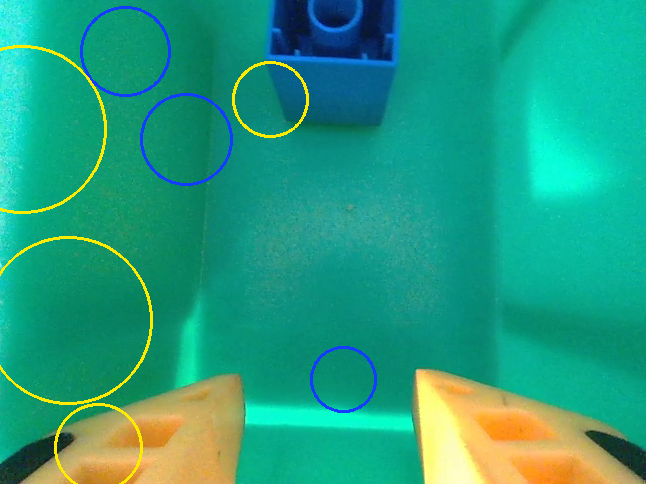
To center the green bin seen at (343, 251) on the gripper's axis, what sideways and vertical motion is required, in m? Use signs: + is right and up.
[+0.006, +0.012]

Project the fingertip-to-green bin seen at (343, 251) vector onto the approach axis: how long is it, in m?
0.050

